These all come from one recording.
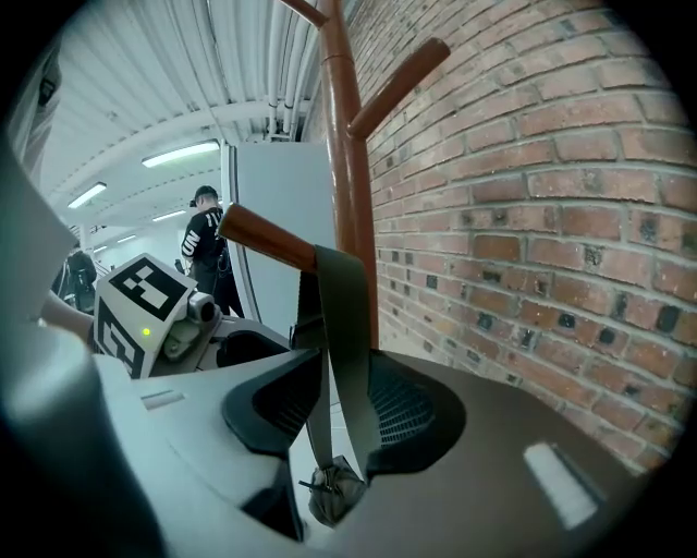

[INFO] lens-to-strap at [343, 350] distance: 10.2cm
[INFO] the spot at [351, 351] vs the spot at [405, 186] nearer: the spot at [351, 351]
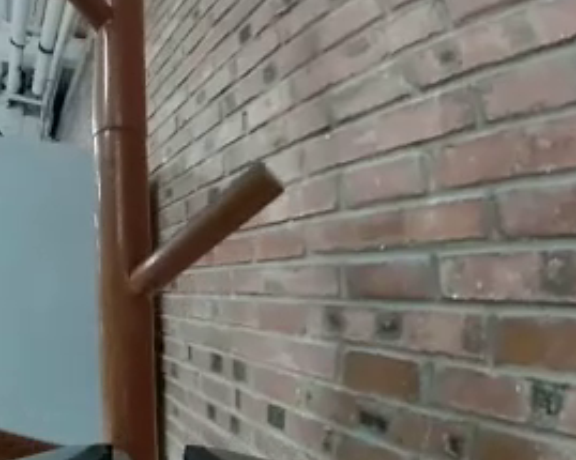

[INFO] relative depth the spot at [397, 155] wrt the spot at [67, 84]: -169.0cm
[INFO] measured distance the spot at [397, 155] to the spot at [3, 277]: 72.9cm
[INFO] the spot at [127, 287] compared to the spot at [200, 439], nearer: the spot at [127, 287]
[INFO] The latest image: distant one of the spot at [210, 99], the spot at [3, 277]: the spot at [210, 99]
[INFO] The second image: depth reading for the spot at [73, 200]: 63.4cm
